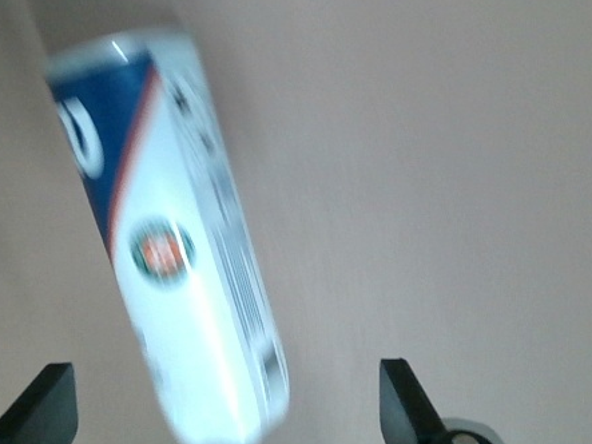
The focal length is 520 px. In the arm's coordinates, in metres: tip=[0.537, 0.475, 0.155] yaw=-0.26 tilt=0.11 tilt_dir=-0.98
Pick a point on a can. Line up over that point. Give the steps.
Can: pixel (178, 272)
Where the gripper would land: (224, 294)
Error right in the picture ≈ -0.019 m
Error up in the picture ≈ 0.012 m
Picture right, in the arm's axes = (cos(yaw), sin(yaw)) = (cos(-0.26), sin(-0.26)) = (0.966, -0.257)
Picture up, in the arm's axes = (-sin(yaw), cos(yaw)) = (0.257, 0.966)
Move = error right × picture right + error up × picture up = -0.019 × (0.966, -0.257) + 0.012 × (0.257, 0.966) = (-0.015, 0.016) m
New position = tip + move = (0.537, 0.475) + (-0.015, 0.016) = (0.522, 0.491) m
Distance to move = √((-0.015)² + 0.016²) = 0.022 m
Already lined up (within 0.02 m)? 0.022 ≥ 0.02, so no
